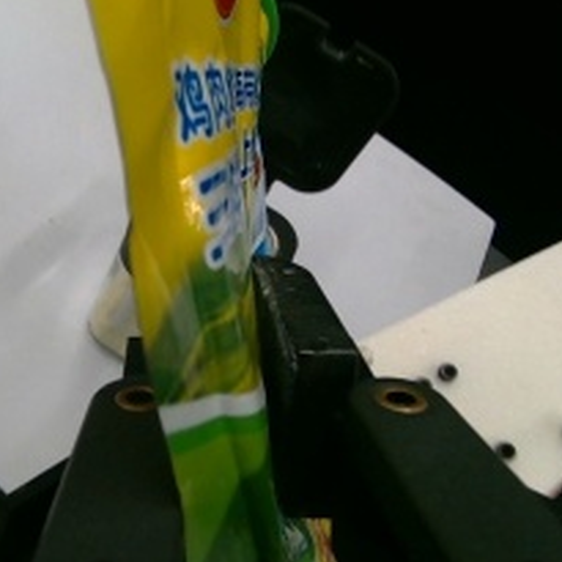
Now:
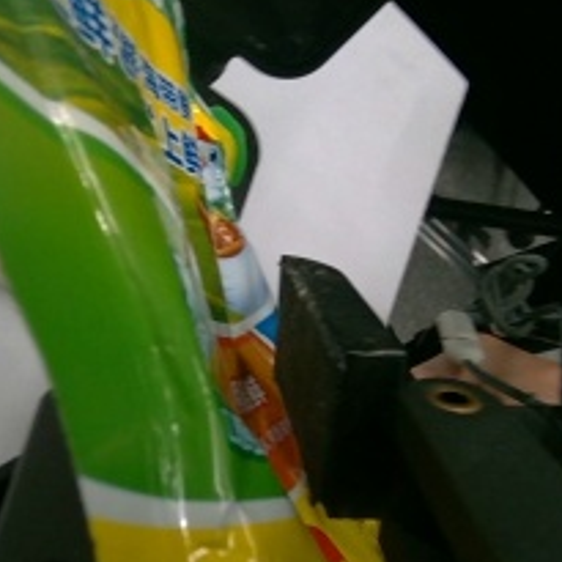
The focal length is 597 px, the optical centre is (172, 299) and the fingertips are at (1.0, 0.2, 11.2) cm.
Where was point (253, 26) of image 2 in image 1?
[283, 159]
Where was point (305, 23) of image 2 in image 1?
[319, 150]
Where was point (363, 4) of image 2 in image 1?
[361, 134]
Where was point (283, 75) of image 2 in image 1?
[310, 189]
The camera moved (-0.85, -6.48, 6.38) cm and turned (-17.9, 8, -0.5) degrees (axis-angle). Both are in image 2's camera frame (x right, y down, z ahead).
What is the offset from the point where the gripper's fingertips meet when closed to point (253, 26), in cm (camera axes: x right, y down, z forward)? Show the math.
In image 1: (283, 159)
Lens distortion: small
Without the rotation = (283, 159) rotated by (17.9, -8, 0.5) degrees = (209, -56)
Shift in y = -56 − 26 = -82 px
Pixels from centre = -56 − 299 = -355 px
Depth = (focal length × move down − pixels from centre × move ahead) / shift = (597 × (-6.48) − (-355) × 6.38) / (-82) = (-3868.56 − (-2264.9)) / (-82) = -1603.66 / (-82) = 19.6 cm
Right of the camera = (x − centre x) × depth / focal length = (253 − 172) × 19.6 / 597 = 2.7 cm
Down from the camera = (y − centre y) × depth / focal length = (26 − 299) × 19.6 / 597 = -9.0 cm
Offset = (right, down, depth) − fingertips = (2.7, -9.0, 19.6) − (1.0, 0.2, 11.2) = (1.7, -9.2, 8.4) cm
Is that point where the fingertips would close? no
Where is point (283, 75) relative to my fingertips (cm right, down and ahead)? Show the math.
In image 1: (310, 189)
Lens distortion: small
Without the rotation = (310, 189) rotated by (17.9, -8, 0.5) degrees = (236, -17)
Shift in y = -17 − 75 = -92 px
Pixels from centre = -17 − 299 = -316 px
Depth = (focal length × move down − pixels from centre × move ahead) / shift = (597 × (-6.48) − (-316) × 6.38) / (-92) = (-3868.56 − (-2016.08)) / (-92) = -1852.48 / (-92) = 20.1 cm
Right of the camera = (x − centre x) × depth / focal length = (283 − 172) × 20.1 / 597 = 3.7 cm
Down from the camera = (y − centre y) × depth / focal length = (75 − 299) × 20.1 / 597 = -7.5 cm
Offset = (right, down, depth) − fingertips = (3.7, -7.5, 20.1) − (1.0, 0.2, 11.2) = (2.7, -7.7, 8.9) cm
Is that point where the fingertips would close? no
